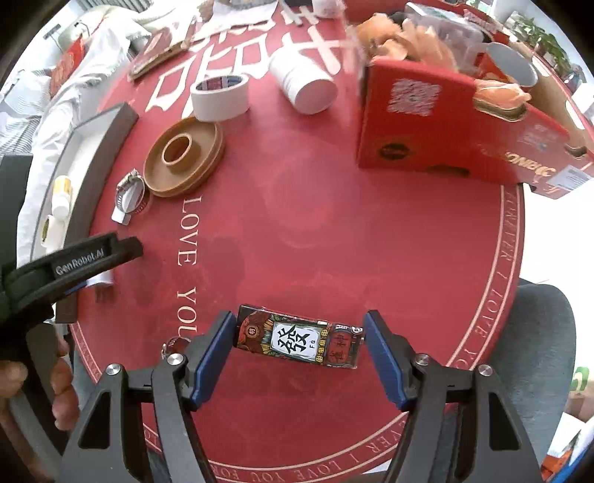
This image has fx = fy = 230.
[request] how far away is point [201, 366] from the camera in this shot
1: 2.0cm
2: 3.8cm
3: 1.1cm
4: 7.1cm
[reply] 4: 7.1cm
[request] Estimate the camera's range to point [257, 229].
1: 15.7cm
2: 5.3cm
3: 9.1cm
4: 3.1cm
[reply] 1: 15.7cm
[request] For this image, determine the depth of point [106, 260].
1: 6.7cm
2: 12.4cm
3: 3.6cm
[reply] 2: 12.4cm
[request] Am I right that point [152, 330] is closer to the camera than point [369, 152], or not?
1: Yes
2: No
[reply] 2: No
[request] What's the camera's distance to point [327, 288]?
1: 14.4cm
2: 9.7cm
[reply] 1: 14.4cm
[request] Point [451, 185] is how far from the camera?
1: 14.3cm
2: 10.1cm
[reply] 1: 14.3cm
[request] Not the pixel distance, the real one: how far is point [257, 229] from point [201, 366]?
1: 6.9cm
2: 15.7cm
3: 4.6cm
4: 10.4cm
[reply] 4: 10.4cm
